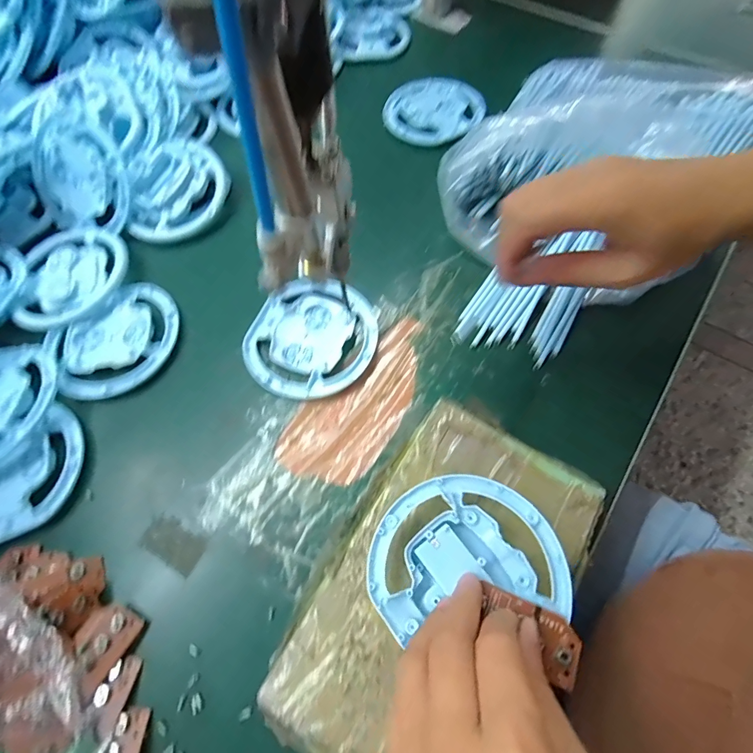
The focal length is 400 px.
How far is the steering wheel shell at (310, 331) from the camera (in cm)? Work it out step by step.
Endpoints: (243, 339), (378, 339)
Real size: about 11.0 cm
Apparent size = 378 - 243 = 135 px
Depth = focal length * real size / apparent size = 400 * 11.0 / 135 = 32.6 cm
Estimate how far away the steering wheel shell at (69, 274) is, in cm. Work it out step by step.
Endpoints: (12, 321), (119, 235)
Real size: about 12.0 cm
Apparent size = sqrt((119 - 12)^2 + (321 - 235)^2) = 137 px
Depth = focal length * real size / apparent size = 400 * 12.0 / 137 = 35.0 cm
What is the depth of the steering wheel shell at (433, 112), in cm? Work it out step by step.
Endpoints: (381, 112), (486, 112)
Real size: about 11.2 cm
Apparent size = 486 - 381 = 105 px
Depth = focal length * real size / apparent size = 400 * 11.2 / 105 = 42.7 cm
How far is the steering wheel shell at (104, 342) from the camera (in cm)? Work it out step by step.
Endpoints: (57, 384), (178, 309)
Real size: about 11.7 cm
Apparent size = sqrt((178 - 57)^2 + (384 - 309)^2) = 142 px
Depth = focal length * real size / apparent size = 400 * 11.7 / 142 = 33.0 cm
